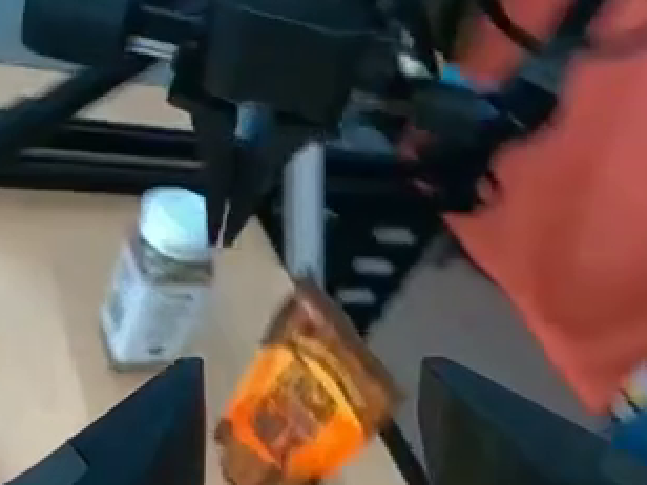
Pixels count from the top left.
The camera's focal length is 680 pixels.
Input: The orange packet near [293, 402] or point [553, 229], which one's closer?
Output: the orange packet near [293, 402]
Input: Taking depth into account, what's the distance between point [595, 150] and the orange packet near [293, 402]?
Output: about 1.873 m
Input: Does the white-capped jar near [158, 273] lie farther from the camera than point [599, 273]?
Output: no
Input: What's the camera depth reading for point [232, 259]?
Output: about 0.519 m
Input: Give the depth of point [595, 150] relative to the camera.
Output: about 2.014 m
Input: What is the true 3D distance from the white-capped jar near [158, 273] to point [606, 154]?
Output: about 1.871 m
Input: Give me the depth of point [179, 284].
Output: about 0.359 m
